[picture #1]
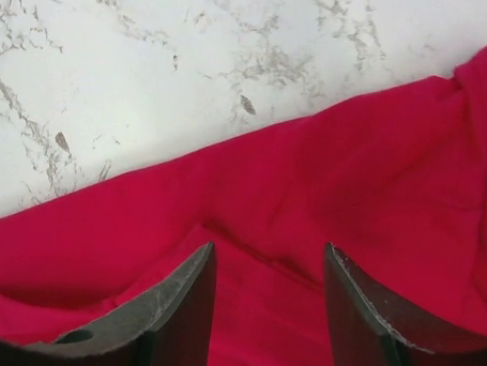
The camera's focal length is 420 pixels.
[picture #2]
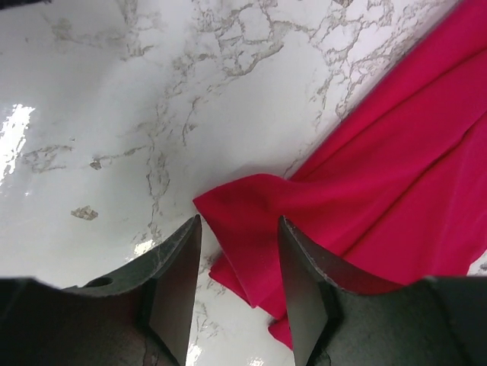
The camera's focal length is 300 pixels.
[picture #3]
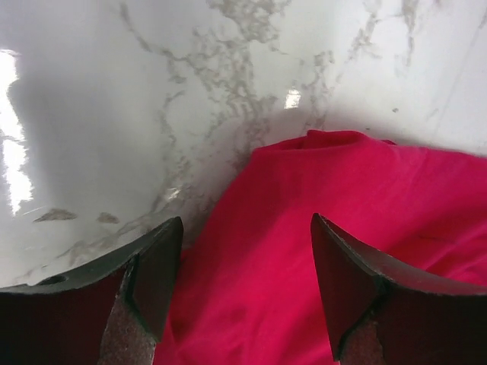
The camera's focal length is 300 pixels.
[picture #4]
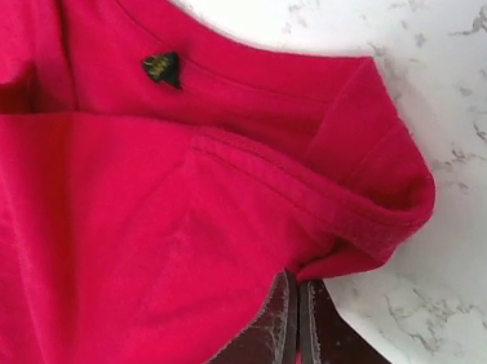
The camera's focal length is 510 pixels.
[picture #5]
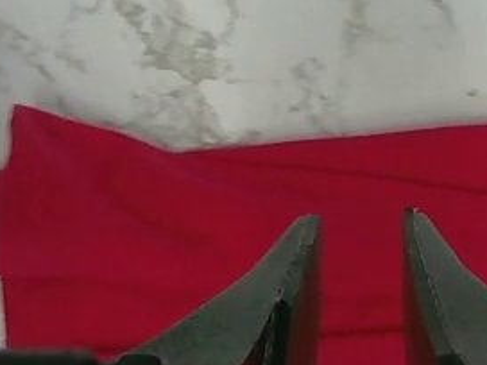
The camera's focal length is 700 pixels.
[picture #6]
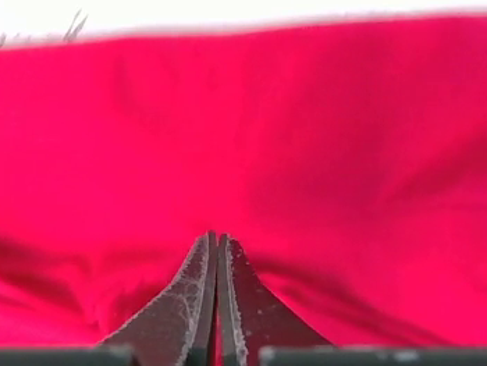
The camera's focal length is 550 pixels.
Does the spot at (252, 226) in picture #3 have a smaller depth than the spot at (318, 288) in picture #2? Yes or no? No.
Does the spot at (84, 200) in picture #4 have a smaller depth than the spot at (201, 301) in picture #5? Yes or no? Yes.
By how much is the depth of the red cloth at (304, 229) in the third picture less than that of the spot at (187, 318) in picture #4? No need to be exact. 26 millimeters.
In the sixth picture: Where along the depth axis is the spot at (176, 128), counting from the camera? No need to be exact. 181 millimeters.
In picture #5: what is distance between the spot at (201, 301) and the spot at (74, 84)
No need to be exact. 94 millimeters.
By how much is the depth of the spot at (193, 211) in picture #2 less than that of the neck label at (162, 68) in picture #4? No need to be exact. 31 millimeters.
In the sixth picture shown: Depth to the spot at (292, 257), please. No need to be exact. 184 millimeters.
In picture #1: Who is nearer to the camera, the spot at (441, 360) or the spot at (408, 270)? The spot at (441, 360).
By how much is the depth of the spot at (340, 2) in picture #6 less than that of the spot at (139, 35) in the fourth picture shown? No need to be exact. 35 millimeters.
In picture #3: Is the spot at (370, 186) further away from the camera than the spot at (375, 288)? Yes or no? Yes.
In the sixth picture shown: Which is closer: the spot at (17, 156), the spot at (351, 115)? The spot at (351, 115).
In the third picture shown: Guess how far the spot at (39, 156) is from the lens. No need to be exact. 112 millimeters.
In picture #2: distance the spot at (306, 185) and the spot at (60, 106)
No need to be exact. 123 millimeters.
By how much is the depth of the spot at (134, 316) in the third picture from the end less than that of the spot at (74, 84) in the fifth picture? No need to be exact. 64 millimeters.
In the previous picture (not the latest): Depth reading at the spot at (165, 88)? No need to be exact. 276 millimeters.
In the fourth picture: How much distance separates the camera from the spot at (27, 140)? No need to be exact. 226 millimeters.
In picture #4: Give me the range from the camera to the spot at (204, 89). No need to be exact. 183 millimeters.
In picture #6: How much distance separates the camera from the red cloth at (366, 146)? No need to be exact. 169 millimeters.
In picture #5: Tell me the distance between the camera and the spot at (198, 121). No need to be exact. 276 millimeters.
